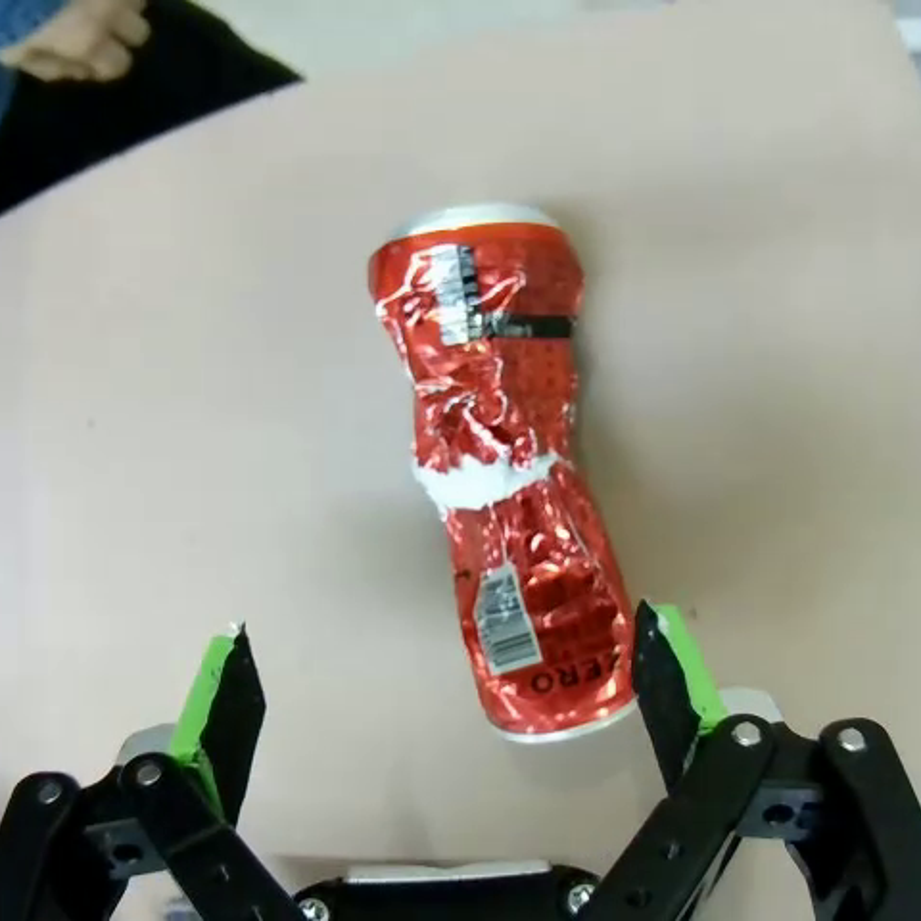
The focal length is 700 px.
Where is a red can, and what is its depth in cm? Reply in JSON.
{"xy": [478, 283], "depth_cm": 14.9}
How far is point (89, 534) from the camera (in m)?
0.250
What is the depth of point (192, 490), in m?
0.231
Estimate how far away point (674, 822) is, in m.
0.075
